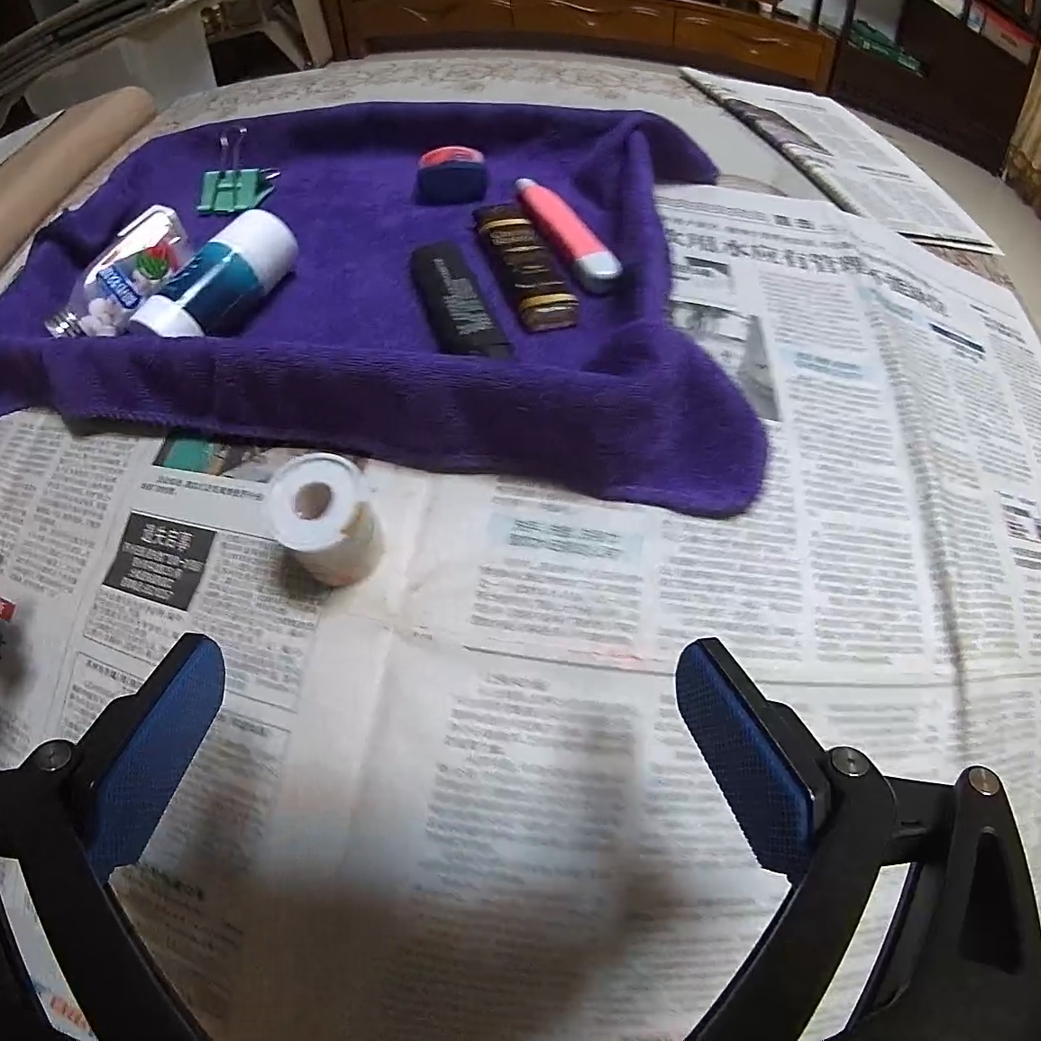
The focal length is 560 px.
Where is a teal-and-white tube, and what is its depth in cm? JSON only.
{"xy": [224, 274], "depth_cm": 19.9}
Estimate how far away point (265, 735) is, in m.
0.143
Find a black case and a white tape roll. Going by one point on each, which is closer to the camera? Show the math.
Black case: at (458, 310), depth ~ 19.9 cm
White tape roll: at (326, 529), depth ~ 14.2 cm
Depths: 14.2 < 19.9
Closer: white tape roll
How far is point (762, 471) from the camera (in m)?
0.165
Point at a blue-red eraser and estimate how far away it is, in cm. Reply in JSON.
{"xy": [451, 172], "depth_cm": 24.2}
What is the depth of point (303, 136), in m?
0.287
